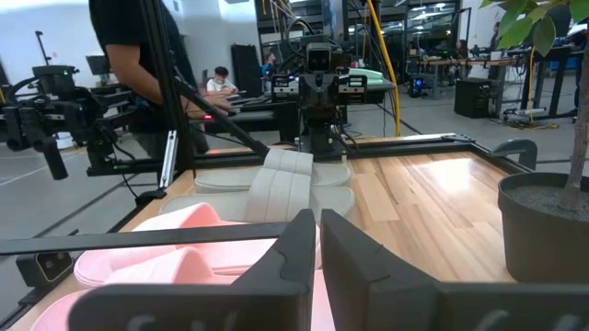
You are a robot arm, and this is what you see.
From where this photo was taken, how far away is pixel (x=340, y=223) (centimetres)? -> 9.1
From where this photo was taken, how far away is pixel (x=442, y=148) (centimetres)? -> 75.3
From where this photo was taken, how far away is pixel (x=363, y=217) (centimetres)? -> 48.3
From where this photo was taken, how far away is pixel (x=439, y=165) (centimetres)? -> 66.8
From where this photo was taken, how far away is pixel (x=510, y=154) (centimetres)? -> 63.7
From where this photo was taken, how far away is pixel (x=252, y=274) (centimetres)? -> 6.0
